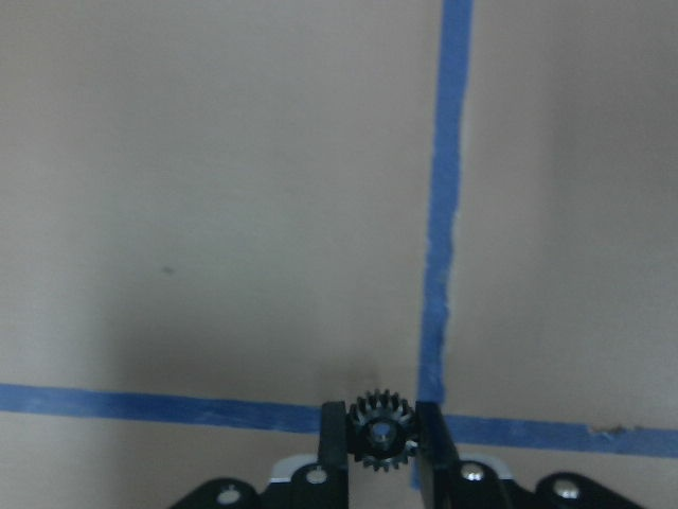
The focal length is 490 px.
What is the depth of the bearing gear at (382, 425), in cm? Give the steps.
True size ≈ 2.4 cm
Opposite edges: (379, 390), (387, 470)
Apparent size = sqrt((387 - 379)^2 + (470 - 390)^2) = 80 px
Distance from the camera = focal length * true size / apparent size = 490 * 2.4 / 80 = 14.7 cm
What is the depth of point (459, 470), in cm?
11.3
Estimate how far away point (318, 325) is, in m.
0.17
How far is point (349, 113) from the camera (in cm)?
16.5
